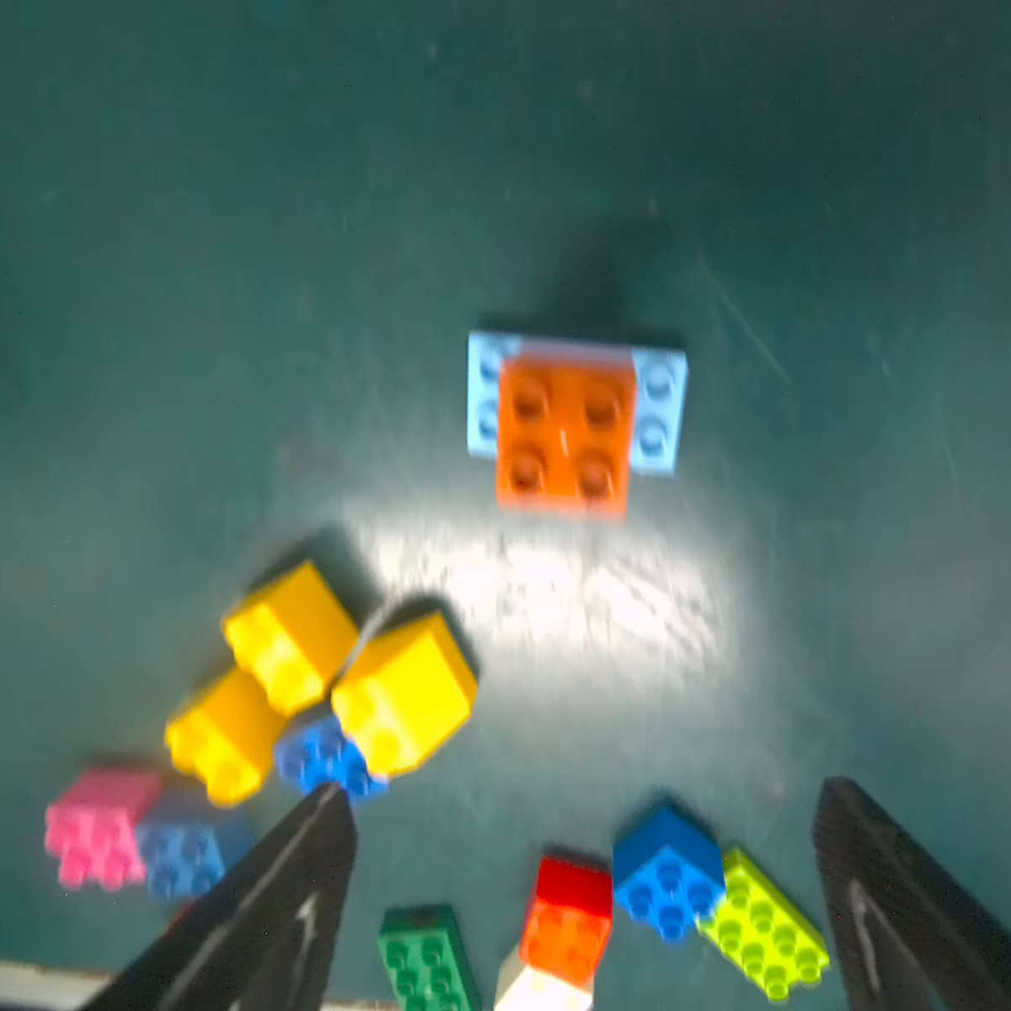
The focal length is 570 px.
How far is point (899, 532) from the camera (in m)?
0.19
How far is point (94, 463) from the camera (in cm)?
19.7
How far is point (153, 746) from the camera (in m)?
0.24
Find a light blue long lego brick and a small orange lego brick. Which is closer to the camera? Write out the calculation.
Light blue long lego brick: pixel (662, 366), depth ≈ 16.8 cm
Small orange lego brick: pixel (567, 402), depth ≈ 13.8 cm
Depths: 13.8 < 16.8
Closer: small orange lego brick
